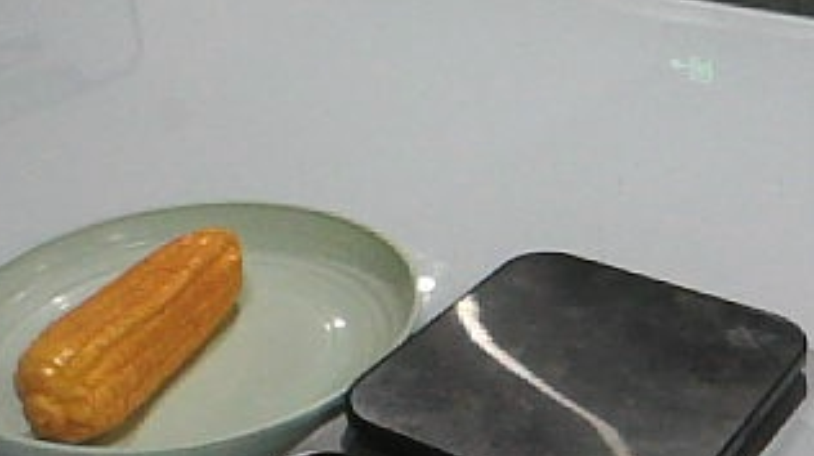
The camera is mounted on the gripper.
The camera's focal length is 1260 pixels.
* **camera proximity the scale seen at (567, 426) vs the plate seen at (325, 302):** The scale.
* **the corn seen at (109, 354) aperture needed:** 4.3cm.
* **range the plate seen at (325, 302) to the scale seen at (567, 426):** 17.6cm.
